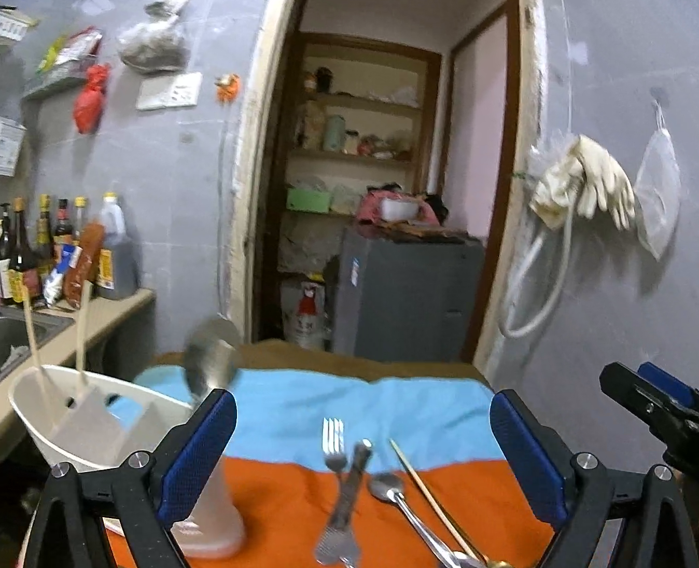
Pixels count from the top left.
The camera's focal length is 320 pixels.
<question>How far away from the viewer does the fork at (334,451) sit? Roughly is fine.</question>
<answer>It's roughly 31 cm from the lens.</answer>
<question>Which one's nearer, point (357,54) or the steel spoon at (211,358)?</question>
<answer>The steel spoon at (211,358) is closer to the camera.</answer>
<question>What is the range offset of the grey cabinet at (405,295) behind point (451,517)? Roughly is fine.</question>
<answer>Close to 93 cm.</answer>
<question>Which one is more distant from the lens: the gold-tipped chopstick at (436,503) or the hose at (567,251)?</question>
<answer>The hose is more distant.</answer>
<question>Estimate, in the real 3D scene, the distance from the gold-tipped chopstick at (436,503) to the fork at (334,451). Roughly is fine.</question>
<answer>roughly 12 cm</answer>
<question>Estimate depth: point (361,309). Roughly is fine.</question>
<answer>I'd estimate 115 cm.</answer>
